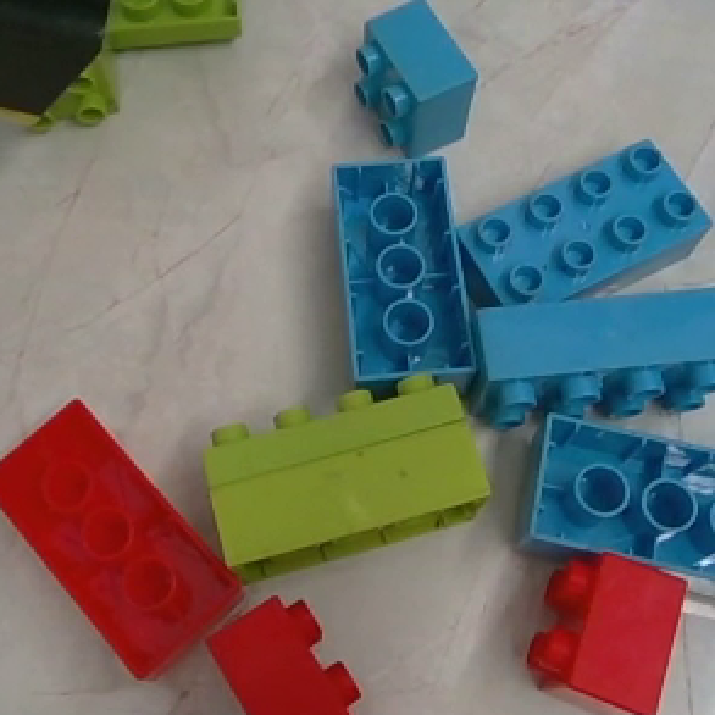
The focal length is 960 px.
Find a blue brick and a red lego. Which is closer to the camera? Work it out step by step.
Blue brick: at (418, 74), depth ≈ 26.8 cm
Red lego: at (113, 542), depth ≈ 23.2 cm
Compare the depths: 23.2 < 26.8
Closer: red lego
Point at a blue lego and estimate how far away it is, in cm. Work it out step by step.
Position in the image: (406, 311)
Endpoints: (346, 282), (460, 270)
Size in the image = √((460 − 346)² + (282 − 270)²) = 115 px
Physical size ≈ 3.1 cm
Depth = focal length × physical size / size in the image = 960 × 3.1 / 115 = 25.9 cm
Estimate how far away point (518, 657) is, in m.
0.24
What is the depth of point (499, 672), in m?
0.24
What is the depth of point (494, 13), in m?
0.31
